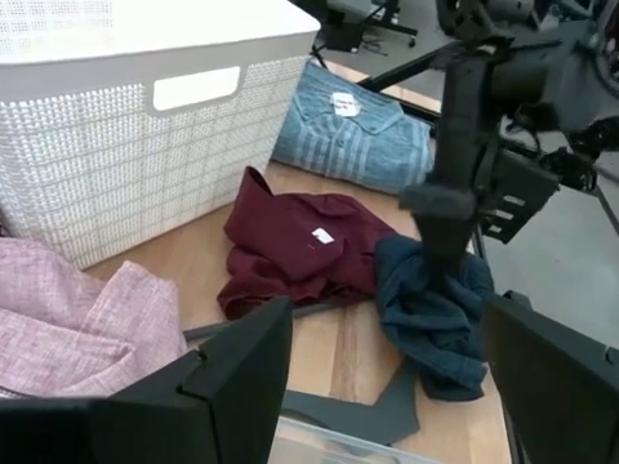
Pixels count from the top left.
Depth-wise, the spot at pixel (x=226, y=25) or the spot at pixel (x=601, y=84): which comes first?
spot at pixel (x=601, y=84)
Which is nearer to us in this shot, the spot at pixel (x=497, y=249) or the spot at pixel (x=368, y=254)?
spot at pixel (x=368, y=254)
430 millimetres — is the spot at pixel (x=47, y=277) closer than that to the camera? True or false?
True.
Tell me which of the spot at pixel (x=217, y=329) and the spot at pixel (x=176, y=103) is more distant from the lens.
spot at pixel (x=217, y=329)
